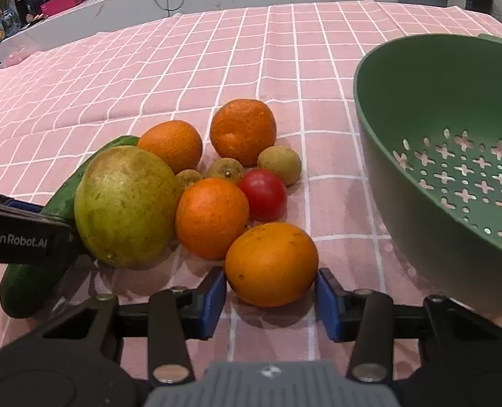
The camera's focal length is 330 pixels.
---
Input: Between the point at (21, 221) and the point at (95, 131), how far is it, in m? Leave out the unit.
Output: 0.196
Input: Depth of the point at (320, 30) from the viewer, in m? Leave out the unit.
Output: 0.385
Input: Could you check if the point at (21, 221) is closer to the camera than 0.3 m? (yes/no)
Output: yes
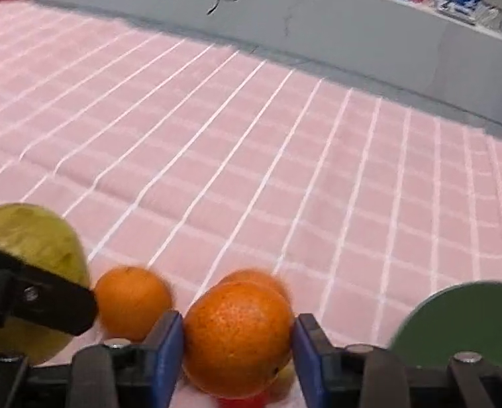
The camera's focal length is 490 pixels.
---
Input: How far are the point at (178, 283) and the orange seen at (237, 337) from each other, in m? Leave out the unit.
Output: 0.171
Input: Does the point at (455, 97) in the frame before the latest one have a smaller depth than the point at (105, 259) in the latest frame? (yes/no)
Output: yes
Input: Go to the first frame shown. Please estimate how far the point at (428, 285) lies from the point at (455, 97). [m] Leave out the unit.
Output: 0.135
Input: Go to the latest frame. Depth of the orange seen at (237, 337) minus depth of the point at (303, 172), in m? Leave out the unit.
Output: -0.284
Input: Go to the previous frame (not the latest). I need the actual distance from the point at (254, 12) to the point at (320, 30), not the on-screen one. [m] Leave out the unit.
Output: 0.143
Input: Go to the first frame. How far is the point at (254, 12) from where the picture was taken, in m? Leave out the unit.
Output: 0.471
